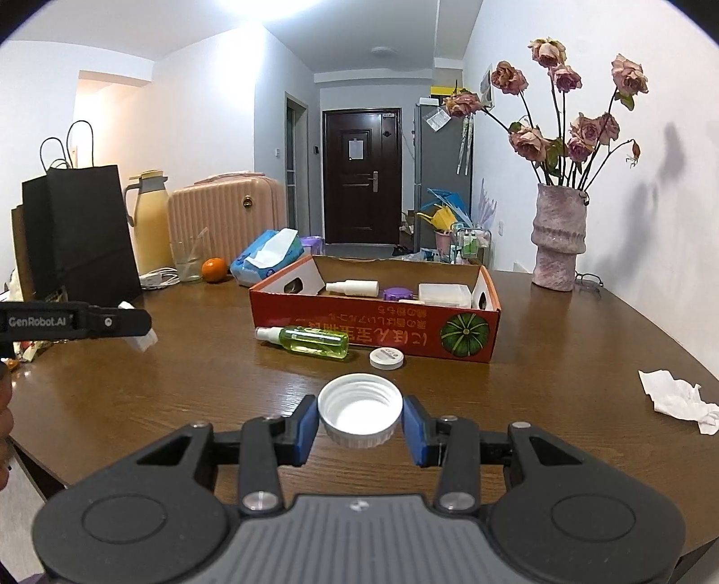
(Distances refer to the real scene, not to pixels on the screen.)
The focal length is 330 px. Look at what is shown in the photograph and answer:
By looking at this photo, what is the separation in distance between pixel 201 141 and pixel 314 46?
1.825 m

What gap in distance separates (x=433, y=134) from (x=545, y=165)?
8.829ft

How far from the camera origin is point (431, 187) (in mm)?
3009

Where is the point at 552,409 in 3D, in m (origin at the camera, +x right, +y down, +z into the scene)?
(0.204, 0.090, 0.306)

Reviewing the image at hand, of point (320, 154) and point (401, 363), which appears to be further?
point (320, 154)

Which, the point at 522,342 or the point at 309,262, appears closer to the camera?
the point at 522,342

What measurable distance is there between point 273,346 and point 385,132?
4883mm

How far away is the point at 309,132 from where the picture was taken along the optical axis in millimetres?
4055

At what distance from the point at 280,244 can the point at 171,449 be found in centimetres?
64.0

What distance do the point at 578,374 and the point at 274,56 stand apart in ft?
12.647

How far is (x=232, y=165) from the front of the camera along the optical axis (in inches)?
106.10

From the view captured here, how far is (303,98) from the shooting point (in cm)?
362.2

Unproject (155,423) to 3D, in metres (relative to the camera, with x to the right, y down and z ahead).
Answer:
(-0.210, 0.102, 0.285)

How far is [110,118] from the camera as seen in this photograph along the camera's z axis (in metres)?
2.567

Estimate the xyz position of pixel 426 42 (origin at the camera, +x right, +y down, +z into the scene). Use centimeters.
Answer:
(74.3, -320.1, 273.0)

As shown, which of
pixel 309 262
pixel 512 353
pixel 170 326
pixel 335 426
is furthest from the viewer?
pixel 309 262

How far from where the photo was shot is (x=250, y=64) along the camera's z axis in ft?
7.515

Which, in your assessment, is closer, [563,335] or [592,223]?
[563,335]

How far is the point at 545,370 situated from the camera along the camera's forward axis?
0.377m

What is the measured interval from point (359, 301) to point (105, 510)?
370 millimetres

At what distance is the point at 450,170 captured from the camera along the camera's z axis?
9.562ft

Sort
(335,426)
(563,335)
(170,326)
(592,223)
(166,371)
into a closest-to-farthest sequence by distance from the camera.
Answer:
(335,426)
(166,371)
(563,335)
(170,326)
(592,223)

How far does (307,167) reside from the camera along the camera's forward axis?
419.7cm
